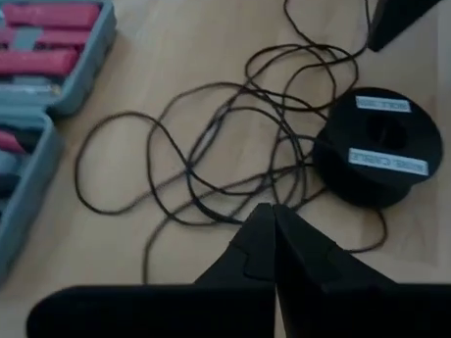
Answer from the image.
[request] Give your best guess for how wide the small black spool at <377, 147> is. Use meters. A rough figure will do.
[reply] Around 0.06m
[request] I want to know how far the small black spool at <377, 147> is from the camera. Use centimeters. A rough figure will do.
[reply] Around 17cm
